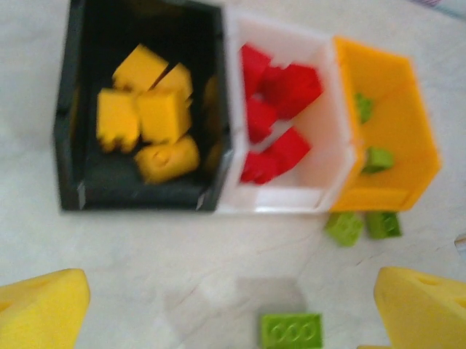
In the camera's view, should the gripper head right or left to get from the yellow brick seen at column 117, row 116 to the lime green brick seen at column 285, row 331? -> right
A puck slides from the orange-yellow bin seen at column 381, row 75 horizontally toward the left border of the image. Will it go over the image's central vertical line? -> yes
